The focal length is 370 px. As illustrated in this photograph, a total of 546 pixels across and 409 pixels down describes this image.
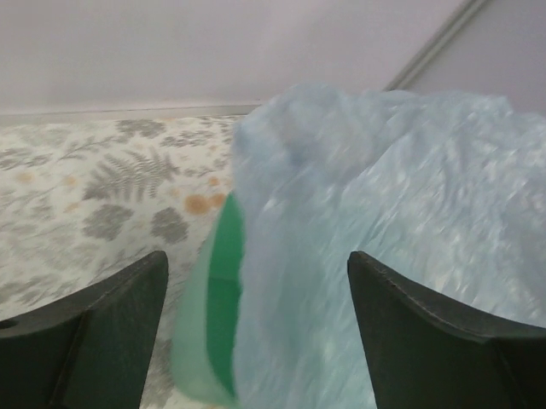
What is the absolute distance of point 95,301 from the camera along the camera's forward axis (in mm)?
89

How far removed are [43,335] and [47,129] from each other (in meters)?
0.60

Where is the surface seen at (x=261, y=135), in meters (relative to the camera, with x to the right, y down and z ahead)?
(-0.007, -0.043, 0.228)

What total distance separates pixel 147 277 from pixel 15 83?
546 mm

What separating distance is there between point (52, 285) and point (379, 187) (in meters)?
0.44

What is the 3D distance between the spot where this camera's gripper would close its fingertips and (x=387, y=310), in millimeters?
60

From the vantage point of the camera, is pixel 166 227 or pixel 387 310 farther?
pixel 166 227

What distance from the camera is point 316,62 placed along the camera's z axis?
728mm

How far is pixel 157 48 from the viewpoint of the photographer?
0.55 meters

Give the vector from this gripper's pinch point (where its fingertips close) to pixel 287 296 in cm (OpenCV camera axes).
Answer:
(1.3, 2.8, 4.1)

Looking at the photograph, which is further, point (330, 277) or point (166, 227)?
point (166, 227)

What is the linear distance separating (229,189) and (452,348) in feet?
1.92

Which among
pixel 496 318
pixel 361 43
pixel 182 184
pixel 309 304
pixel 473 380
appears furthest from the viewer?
pixel 361 43

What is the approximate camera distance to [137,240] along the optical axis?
0.54m

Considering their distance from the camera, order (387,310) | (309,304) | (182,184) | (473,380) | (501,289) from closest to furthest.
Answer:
(473,380)
(387,310)
(309,304)
(501,289)
(182,184)

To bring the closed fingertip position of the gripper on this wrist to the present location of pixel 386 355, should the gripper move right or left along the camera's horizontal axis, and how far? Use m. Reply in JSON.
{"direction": "right", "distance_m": 0.038}

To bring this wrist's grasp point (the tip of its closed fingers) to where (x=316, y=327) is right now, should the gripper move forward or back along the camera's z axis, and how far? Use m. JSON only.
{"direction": "forward", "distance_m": 0.036}

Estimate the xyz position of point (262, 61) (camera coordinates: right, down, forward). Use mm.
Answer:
(-20, -258, 665)

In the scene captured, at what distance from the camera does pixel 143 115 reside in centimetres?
64.2

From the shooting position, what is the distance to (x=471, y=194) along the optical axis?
0.766 feet

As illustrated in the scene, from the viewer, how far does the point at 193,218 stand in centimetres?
58.7

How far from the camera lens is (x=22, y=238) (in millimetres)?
477

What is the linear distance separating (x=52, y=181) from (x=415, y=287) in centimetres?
56.1

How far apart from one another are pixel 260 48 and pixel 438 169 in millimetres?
488

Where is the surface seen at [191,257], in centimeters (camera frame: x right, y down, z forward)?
(-12.5, 8.1, 55.6)

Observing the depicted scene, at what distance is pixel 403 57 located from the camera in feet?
2.69

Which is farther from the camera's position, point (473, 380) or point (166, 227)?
point (166, 227)
